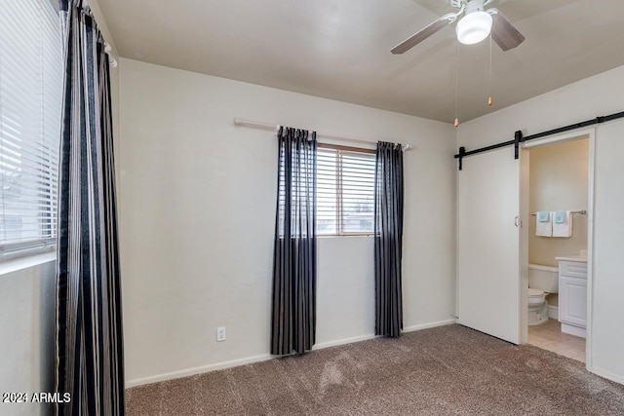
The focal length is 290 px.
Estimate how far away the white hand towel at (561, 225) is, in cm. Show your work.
Opposite edges: (561, 210), (561, 237)
True span: about 34.9 cm
Span in the image = 237 - 210 = 27 px
Depth = focal length * true span / span in the image = 290 * 34.9 / 27 = 374.9 cm
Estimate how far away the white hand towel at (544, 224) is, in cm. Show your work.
Opposite edges: (544, 211), (544, 236)
True span: about 35.0 cm
Span in the image = 236 - 211 = 25 px
Depth = focal length * true span / span in the image = 290 * 35.0 / 25 = 406.0 cm
